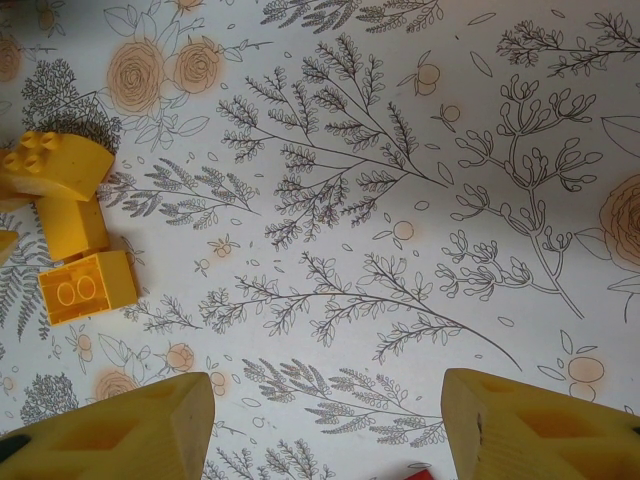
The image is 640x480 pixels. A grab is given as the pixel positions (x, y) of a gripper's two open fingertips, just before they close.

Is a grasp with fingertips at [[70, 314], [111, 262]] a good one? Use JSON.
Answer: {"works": false, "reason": "finger_hits_object"}

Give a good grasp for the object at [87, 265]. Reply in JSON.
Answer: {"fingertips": [[88, 242], [112, 330]]}

